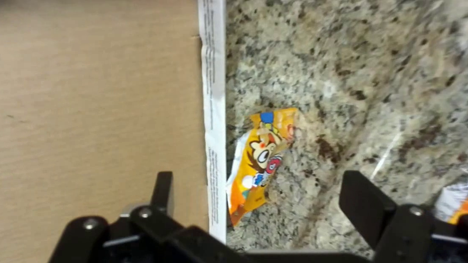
Q1. Report the longest visible dimension of the orange packet. Use m. Just the number.
A1. 0.126

Q2. i need the depth for the orange packet
Use m. Just the number.
A2. 0.293

Q3. The shallow cardboard box at pixel (98, 112) from the orange packet at pixel (260, 162), distance? Use m. Just the number.
A3. 0.151

